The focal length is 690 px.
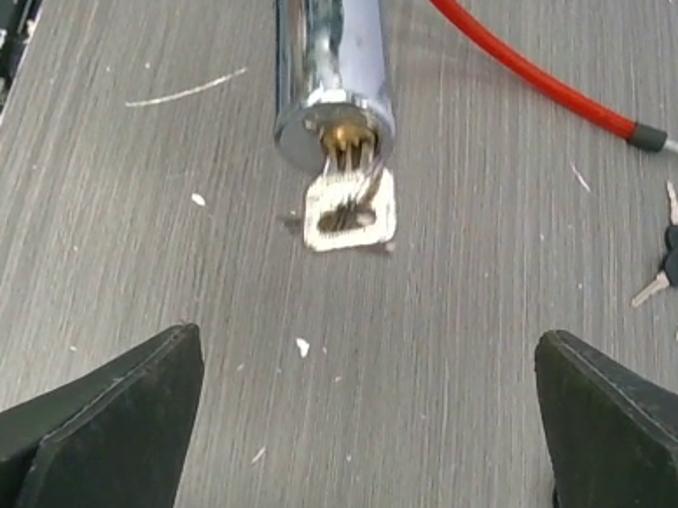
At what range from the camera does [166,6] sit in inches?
17.66

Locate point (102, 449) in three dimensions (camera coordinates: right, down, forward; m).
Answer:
(-0.033, 0.028, 0.098)

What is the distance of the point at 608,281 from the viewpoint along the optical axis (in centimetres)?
46.7

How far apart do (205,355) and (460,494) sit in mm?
168

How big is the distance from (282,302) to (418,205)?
11.3cm

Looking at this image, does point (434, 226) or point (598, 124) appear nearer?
point (434, 226)

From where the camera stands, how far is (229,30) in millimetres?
454

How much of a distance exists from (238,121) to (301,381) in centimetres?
16.7

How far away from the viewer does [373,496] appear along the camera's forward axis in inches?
15.04

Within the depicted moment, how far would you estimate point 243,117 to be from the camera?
0.437 m

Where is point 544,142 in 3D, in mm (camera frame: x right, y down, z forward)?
(149, -81, 491)

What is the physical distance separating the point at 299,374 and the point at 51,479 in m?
0.314

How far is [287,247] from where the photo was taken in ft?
1.366

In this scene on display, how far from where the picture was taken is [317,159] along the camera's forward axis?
14.0 centimetres

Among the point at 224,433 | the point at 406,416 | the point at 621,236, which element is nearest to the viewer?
the point at 224,433

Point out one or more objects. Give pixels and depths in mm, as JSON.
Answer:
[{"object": "key", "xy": [352, 213], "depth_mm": 129}, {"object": "lock barrel", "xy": [331, 61], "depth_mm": 133}]

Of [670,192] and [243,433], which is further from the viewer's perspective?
[670,192]

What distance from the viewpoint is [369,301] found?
1.374 feet
